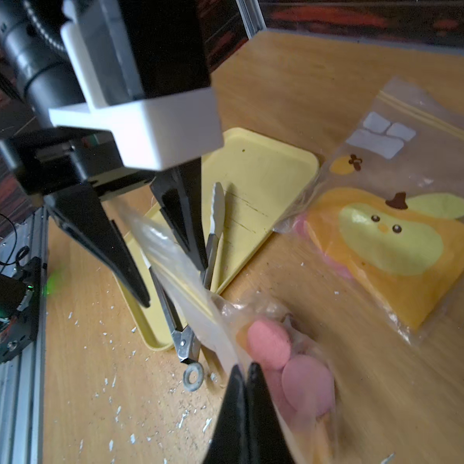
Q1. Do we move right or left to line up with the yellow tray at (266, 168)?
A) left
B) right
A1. B)

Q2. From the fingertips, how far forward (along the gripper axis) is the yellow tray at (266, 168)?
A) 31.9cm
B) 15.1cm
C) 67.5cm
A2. A)

